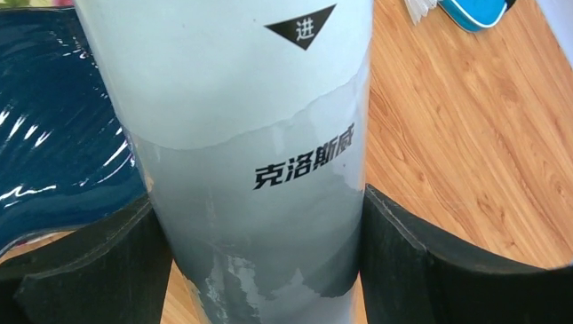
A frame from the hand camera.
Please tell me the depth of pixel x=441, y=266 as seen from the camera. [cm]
~7.1 centimeters

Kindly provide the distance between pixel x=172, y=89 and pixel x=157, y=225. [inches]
~2.5 inches

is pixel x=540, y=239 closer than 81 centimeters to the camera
yes

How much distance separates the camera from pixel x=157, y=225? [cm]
~11.6 centimeters

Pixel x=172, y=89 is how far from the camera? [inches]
~2.5 inches

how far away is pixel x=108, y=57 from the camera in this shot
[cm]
~6.5 centimeters

